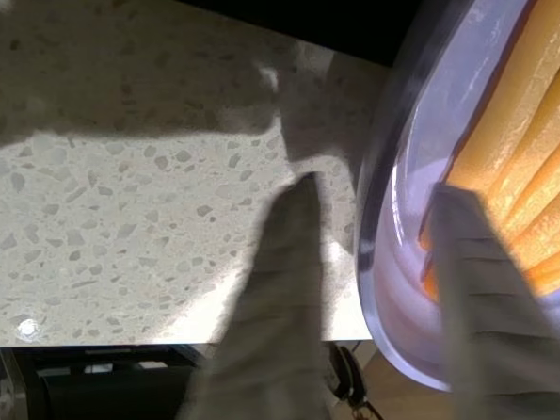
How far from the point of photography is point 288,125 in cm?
13.7

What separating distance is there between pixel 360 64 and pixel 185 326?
0.279ft

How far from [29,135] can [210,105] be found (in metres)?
0.034

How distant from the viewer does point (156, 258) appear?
15.0 cm

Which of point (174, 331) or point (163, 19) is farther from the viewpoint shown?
point (174, 331)

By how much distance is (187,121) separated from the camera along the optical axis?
0.128 metres

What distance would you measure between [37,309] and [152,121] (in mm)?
57

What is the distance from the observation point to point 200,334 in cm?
17.5

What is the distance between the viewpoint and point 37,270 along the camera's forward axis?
0.140 metres

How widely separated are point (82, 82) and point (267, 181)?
4.9 cm

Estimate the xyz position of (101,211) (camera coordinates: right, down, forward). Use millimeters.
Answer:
(-38, 0, 136)

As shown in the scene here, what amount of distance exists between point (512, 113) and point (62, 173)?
94 mm

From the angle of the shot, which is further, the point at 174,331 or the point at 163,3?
the point at 174,331

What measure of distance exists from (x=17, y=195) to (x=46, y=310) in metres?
0.035

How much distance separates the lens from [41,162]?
0.123 meters

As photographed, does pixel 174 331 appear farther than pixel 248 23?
Yes

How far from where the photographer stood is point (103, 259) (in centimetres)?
14.5

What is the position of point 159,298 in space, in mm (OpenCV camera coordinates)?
(-31, 22, 159)

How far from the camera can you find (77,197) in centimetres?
13.1

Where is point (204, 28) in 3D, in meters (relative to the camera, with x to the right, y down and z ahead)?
(-0.014, -0.033, 0.116)

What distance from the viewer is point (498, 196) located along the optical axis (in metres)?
0.144
